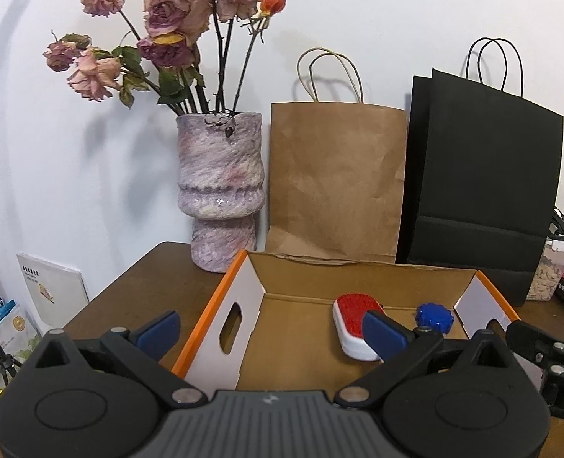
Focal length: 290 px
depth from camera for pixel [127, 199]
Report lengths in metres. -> 0.561 metres
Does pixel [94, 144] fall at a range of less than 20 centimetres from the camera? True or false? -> false
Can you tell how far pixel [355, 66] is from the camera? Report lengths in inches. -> 15.7 inches
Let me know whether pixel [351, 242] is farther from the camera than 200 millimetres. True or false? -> true
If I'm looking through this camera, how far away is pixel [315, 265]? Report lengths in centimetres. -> 36.0 centimetres
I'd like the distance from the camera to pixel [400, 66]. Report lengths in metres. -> 0.382 metres
